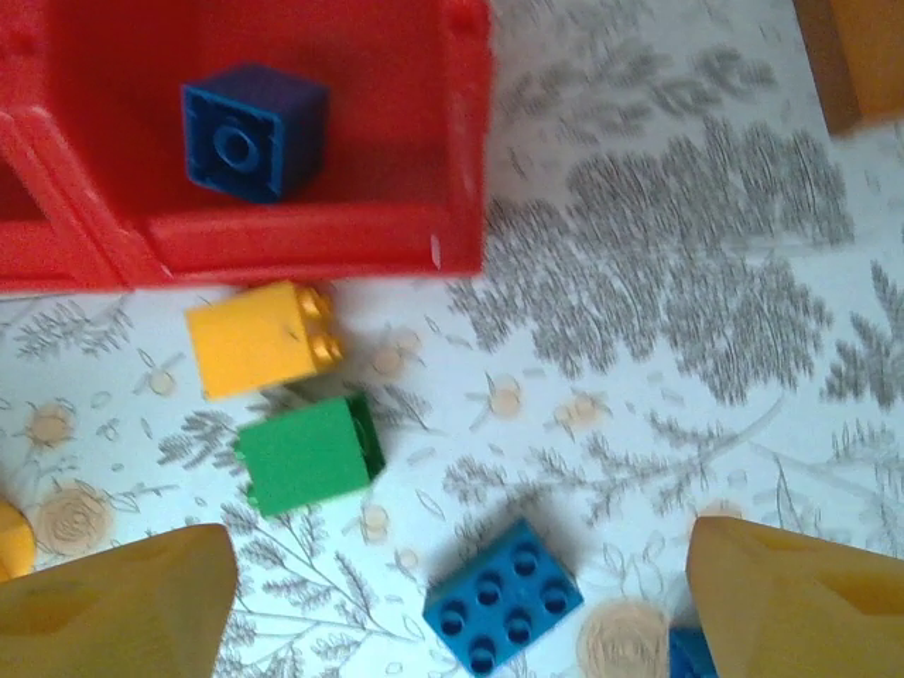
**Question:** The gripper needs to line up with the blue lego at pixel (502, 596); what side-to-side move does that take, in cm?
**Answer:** Right: 1.5 cm

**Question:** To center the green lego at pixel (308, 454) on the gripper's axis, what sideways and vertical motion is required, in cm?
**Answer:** Left: 4.9 cm, then down: 3.9 cm

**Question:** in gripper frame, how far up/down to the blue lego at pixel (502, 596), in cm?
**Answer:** Down: 8.9 cm

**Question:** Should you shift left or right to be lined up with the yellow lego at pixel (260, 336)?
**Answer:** Left

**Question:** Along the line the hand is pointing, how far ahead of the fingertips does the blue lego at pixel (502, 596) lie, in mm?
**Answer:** About 64 mm

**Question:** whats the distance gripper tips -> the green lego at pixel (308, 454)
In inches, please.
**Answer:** About 4.0 in

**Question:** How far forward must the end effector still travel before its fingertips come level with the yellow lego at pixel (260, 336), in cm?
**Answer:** About 9.7 cm

